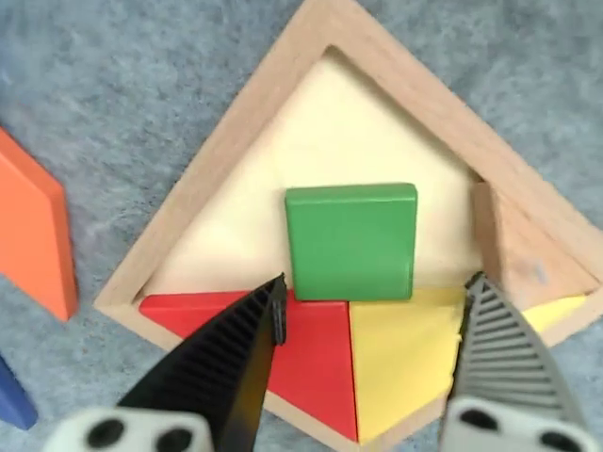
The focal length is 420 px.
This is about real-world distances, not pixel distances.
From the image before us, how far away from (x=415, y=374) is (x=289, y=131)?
92mm

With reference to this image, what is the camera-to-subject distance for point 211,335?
10.1cm

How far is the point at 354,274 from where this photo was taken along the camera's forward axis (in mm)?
128

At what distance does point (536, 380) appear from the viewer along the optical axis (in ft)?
0.270

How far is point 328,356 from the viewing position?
0.474 ft

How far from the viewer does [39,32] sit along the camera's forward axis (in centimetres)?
11.2

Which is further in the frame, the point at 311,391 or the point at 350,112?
the point at 311,391

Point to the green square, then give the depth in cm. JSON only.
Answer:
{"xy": [351, 242], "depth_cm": 12.3}

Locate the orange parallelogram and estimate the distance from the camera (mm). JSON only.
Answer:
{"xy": [33, 227], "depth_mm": 129}

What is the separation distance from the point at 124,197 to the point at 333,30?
8.0 centimetres

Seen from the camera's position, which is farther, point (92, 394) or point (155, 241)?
point (92, 394)

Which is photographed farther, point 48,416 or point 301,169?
point 48,416

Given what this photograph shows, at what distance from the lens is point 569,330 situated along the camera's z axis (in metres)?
0.130

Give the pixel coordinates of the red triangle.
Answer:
(283, 345)

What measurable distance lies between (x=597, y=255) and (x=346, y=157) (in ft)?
0.248

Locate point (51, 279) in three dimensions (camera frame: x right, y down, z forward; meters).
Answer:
(-0.081, 0.017, 0.138)

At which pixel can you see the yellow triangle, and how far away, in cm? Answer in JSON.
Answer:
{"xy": [404, 358], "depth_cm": 14.3}

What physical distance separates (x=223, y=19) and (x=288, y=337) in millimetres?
96

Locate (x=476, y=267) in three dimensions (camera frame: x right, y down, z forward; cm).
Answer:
(5.4, 1.3, 13.2)

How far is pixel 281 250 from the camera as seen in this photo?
0.443 feet

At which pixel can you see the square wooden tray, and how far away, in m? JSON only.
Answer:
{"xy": [236, 141], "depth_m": 0.114}

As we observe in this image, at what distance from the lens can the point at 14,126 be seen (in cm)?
12.4
